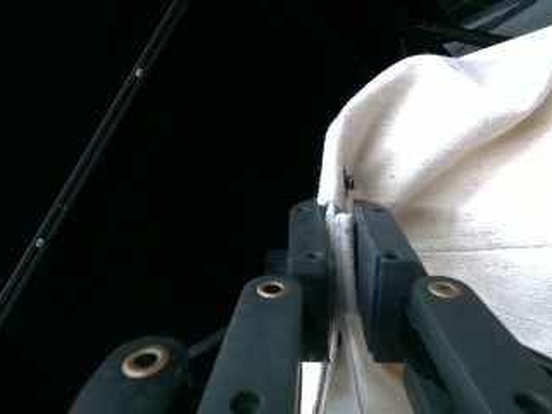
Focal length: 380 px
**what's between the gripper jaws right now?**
a fold of off-white fabric

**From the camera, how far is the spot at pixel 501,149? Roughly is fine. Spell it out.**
Six inches

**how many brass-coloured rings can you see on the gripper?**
three

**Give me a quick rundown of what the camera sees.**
Dark gripper fingers come up from the bottom of the frame and pinch a fold of off-white woven fabric. The cloth fills most of the right side, and the left side is mostly black with a thin dark rod running diagonally across it.

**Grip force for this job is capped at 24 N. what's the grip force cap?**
24 N

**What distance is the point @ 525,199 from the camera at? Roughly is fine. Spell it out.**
Six inches

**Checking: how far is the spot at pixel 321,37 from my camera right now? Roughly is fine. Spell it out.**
Forty-seven inches

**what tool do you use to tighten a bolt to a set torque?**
a torque wrench

